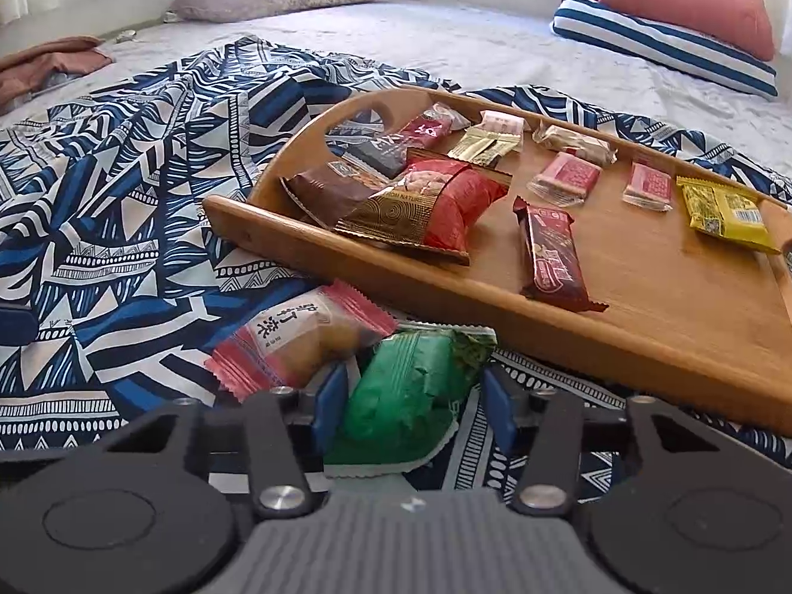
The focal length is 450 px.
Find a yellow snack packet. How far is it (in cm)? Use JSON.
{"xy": [720, 211], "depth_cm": 27.0}
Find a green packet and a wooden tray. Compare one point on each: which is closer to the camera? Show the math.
Green packet: pixel (404, 405), depth ≈ 12.1 cm
Wooden tray: pixel (707, 324), depth ≈ 19.8 cm
Compare the depths: 12.1 < 19.8
Answer: green packet
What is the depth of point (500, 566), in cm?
4.4
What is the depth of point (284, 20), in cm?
96.0
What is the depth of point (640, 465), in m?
0.062
